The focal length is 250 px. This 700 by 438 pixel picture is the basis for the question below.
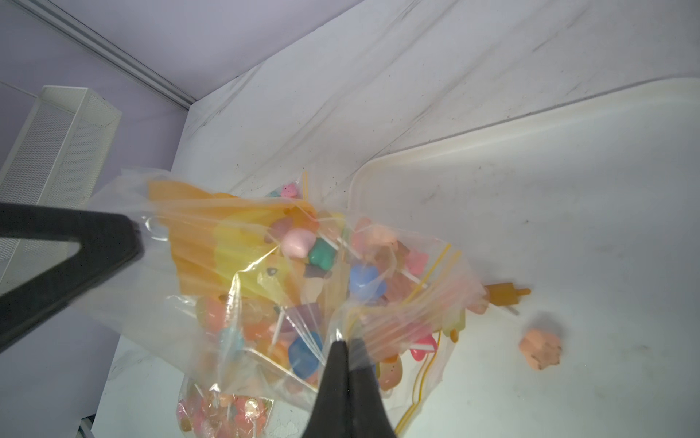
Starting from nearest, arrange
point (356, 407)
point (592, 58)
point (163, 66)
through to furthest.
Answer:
1. point (356, 407)
2. point (592, 58)
3. point (163, 66)

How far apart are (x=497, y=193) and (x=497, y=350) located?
113mm

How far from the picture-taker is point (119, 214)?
3.93 inches

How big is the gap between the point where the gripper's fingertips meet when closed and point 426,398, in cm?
14.1

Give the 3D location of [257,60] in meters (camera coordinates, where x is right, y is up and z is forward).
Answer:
(-0.194, 0.318, 0.546)

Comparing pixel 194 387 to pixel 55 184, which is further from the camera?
pixel 55 184

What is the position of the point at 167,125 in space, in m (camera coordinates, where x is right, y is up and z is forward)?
(-0.470, 0.219, 0.649)

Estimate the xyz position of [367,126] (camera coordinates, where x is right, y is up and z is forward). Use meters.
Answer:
(0.029, 0.102, 0.307)

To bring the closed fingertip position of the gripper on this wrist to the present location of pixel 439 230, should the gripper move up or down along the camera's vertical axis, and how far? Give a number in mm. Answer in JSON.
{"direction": "up", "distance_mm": 37}

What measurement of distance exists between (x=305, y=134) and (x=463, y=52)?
0.726 feet

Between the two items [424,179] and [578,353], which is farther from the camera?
[424,179]

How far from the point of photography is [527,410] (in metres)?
0.161

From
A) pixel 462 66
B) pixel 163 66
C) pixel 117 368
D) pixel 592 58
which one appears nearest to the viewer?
pixel 592 58

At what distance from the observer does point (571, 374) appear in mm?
155

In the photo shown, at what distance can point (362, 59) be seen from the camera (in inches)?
13.67

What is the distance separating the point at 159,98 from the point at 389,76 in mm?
641

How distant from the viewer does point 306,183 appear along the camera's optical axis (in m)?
0.337

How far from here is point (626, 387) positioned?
0.464 ft

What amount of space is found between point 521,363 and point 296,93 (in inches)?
16.71

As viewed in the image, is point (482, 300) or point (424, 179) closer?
point (482, 300)

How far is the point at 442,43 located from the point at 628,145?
0.197 meters

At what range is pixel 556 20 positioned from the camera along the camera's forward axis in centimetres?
22.1

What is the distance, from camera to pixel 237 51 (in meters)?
0.530

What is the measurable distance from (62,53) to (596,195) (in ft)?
2.870

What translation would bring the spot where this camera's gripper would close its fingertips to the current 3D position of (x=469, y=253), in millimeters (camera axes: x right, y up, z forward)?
(104, 20, 110)

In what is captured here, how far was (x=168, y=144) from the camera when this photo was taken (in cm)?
64.8

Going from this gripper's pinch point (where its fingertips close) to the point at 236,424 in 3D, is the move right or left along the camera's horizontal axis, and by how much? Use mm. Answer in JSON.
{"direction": "left", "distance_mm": 122}
